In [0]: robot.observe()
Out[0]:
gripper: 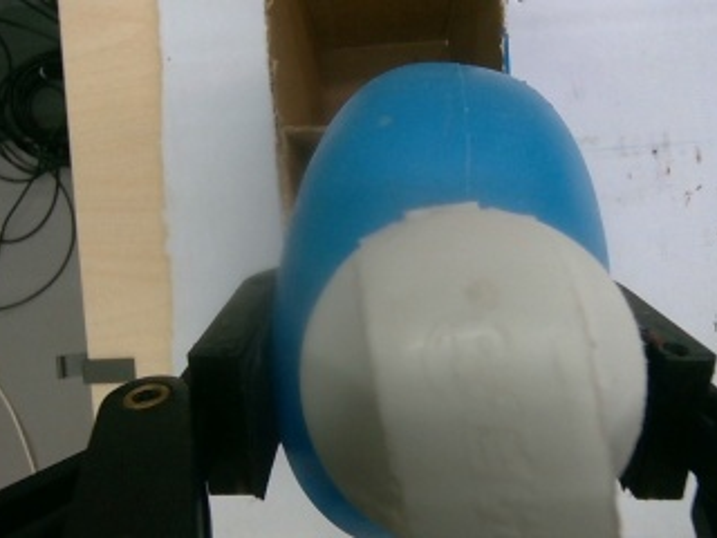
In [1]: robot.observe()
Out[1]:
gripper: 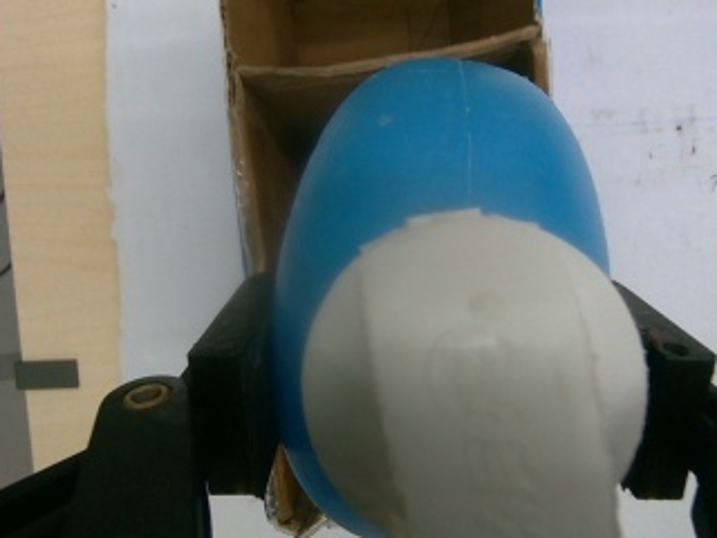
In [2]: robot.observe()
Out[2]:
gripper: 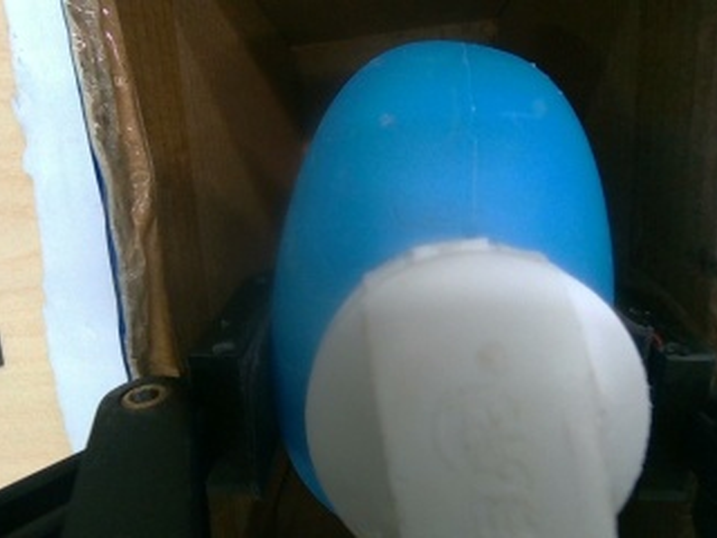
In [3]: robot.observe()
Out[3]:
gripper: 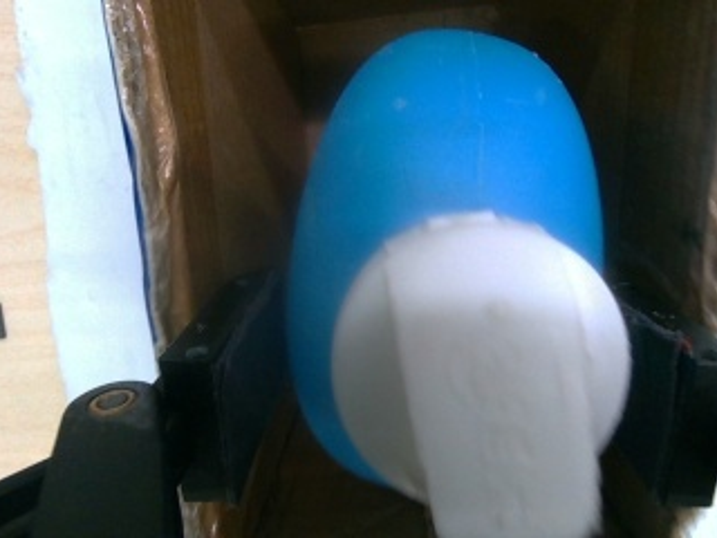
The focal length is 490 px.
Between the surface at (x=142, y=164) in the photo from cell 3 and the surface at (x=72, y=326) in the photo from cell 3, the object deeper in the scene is the surface at (x=72, y=326) in the photo from cell 3.
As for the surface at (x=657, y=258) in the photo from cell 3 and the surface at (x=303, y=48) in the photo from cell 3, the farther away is the surface at (x=303, y=48) in the photo from cell 3.
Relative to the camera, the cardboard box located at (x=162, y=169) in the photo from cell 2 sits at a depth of 8 cm.
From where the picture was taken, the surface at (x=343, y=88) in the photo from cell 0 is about 36 cm away.
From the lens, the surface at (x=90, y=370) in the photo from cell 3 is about 27 cm away.
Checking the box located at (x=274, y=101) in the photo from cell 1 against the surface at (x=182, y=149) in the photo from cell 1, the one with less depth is the box located at (x=274, y=101) in the photo from cell 1.
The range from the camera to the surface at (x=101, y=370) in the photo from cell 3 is 27 cm.
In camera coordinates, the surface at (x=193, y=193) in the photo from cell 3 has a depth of 9 cm.
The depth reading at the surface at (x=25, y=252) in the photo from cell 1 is 35 cm.
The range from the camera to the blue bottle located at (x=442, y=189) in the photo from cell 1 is 7 cm.
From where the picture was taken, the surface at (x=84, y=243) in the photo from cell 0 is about 41 cm away.
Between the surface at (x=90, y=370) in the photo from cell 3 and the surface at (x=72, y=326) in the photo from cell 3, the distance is 3 cm.
